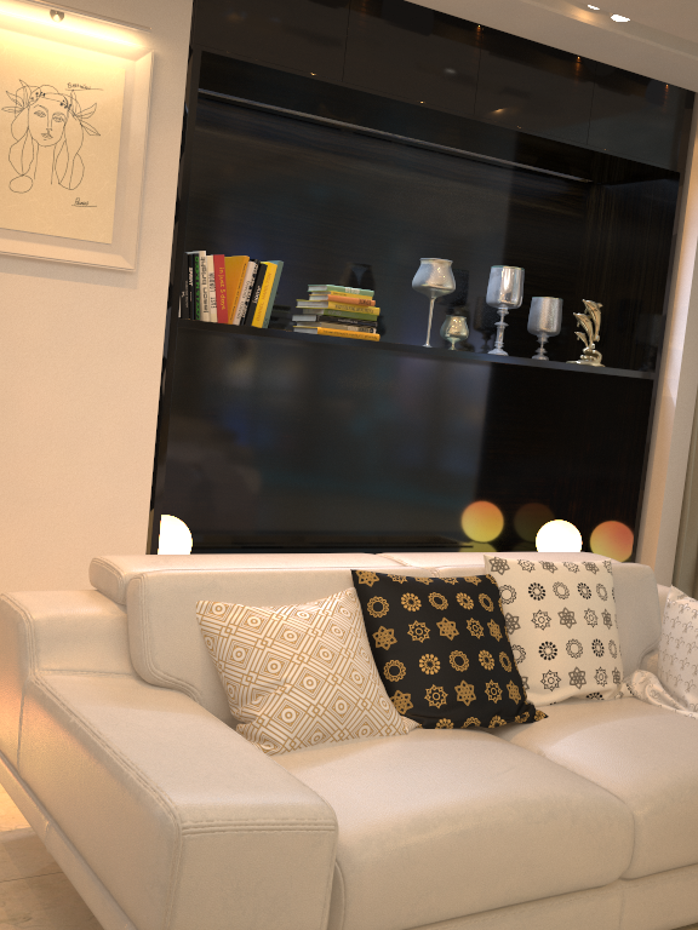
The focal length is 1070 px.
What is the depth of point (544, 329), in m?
5.013
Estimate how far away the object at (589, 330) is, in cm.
489.5
